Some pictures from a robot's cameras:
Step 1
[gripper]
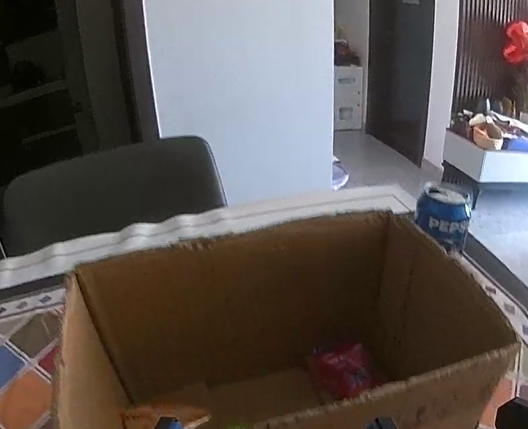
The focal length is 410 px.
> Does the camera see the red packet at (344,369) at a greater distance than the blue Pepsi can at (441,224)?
Nope
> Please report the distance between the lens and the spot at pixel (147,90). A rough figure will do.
123 cm
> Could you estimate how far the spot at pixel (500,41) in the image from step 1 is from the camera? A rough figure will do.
214 cm
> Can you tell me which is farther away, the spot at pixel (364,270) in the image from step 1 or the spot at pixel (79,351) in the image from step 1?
The spot at pixel (364,270) in the image from step 1
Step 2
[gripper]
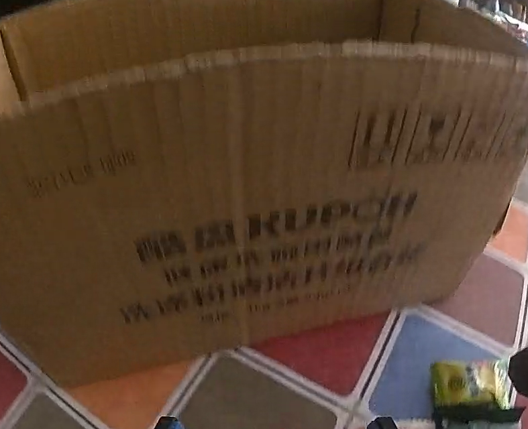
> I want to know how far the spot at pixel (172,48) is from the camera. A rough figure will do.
22 cm
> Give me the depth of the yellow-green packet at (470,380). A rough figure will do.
17 cm
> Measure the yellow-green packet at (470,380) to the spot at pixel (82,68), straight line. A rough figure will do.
27 cm
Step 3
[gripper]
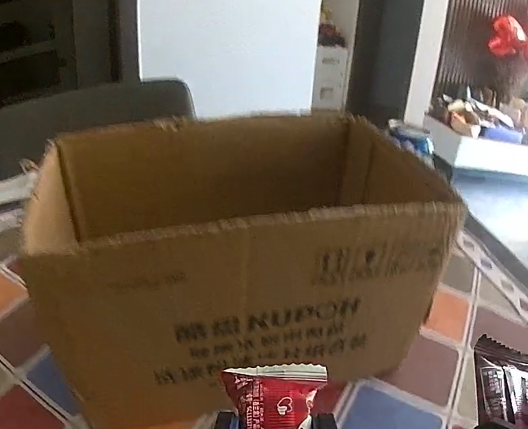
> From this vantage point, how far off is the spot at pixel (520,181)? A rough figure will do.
245 cm
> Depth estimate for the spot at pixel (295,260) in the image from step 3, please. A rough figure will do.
19 cm
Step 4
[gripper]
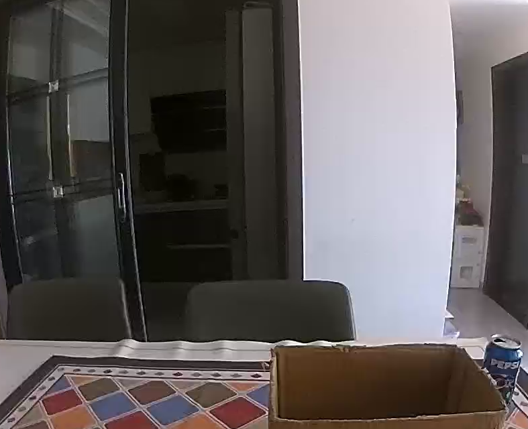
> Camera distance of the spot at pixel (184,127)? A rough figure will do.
364 cm
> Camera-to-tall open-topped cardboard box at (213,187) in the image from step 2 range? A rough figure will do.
12 cm
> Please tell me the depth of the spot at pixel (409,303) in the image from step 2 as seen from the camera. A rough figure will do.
21 cm
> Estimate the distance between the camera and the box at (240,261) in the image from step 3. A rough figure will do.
18 cm
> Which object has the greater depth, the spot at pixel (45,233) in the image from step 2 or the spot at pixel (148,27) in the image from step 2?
The spot at pixel (148,27) in the image from step 2
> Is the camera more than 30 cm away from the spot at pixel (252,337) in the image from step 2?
Nope
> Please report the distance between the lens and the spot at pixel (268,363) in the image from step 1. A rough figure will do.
33 cm
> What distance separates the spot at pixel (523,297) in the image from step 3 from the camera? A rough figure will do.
37 cm
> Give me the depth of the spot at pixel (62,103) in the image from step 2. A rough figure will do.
9 cm
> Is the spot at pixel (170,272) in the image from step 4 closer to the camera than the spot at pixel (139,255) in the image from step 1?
Nope
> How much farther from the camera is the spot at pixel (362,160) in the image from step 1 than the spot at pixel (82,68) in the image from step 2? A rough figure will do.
273 cm
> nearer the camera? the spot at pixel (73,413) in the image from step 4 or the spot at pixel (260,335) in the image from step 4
The spot at pixel (73,413) in the image from step 4
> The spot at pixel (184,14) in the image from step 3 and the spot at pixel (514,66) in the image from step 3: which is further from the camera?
The spot at pixel (514,66) in the image from step 3
